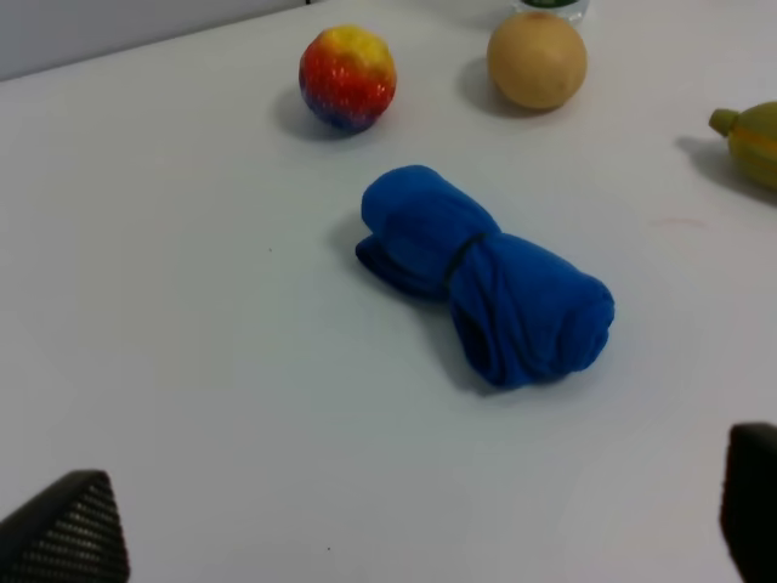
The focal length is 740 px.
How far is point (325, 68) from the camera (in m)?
0.51
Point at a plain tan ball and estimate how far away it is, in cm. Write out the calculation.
Pixel: (536, 57)
Opposite edges: (488, 61), (586, 61)
Apparent size = 586 - 488 = 98 px
Real size ≈ 7.0 cm
Depth = focal length × real size / apparent size = 740 × 7.0 / 98 = 52.9 cm
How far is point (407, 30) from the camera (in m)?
0.64
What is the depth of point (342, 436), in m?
0.41
